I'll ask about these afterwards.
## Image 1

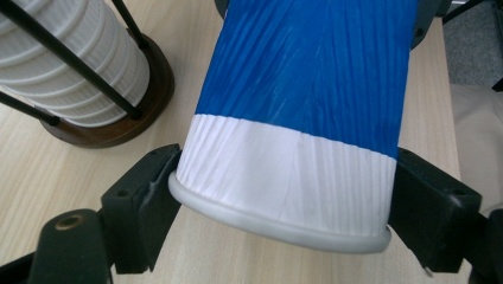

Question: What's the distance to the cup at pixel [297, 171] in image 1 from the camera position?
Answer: Its depth is about 7 centimetres.

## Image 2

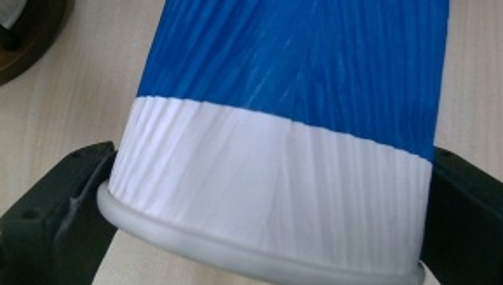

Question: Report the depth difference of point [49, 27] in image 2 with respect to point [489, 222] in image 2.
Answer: Roughly 10 centimetres.

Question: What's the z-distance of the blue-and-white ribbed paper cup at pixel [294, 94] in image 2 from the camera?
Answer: 6 centimetres or so.

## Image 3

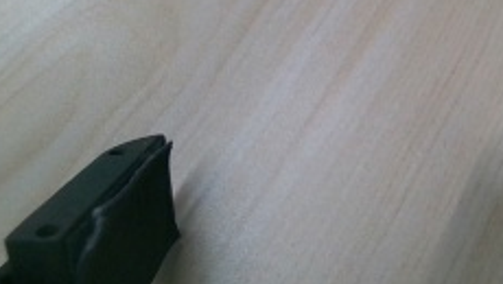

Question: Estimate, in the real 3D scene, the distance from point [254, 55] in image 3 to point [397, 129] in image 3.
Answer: They're about 4 centimetres apart.

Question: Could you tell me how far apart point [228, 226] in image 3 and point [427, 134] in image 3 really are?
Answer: Close to 5 centimetres.

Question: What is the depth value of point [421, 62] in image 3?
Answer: About 12 centimetres.

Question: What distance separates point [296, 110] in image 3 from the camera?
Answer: Roughly 12 centimetres from the viewpoint.

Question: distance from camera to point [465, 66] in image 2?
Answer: Its depth is about 19 centimetres.

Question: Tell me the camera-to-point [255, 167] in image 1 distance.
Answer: Looks like 7 centimetres.

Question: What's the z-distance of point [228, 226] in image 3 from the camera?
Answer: 11 centimetres or so.

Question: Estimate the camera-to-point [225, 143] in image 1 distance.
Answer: Estimated at 7 centimetres.

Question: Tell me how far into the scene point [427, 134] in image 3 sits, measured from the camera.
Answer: It's roughly 11 centimetres from the lens.

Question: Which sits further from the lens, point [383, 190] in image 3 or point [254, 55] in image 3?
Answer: Probably point [254, 55] in image 3.

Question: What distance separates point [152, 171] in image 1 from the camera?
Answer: Estimated at 8 centimetres.

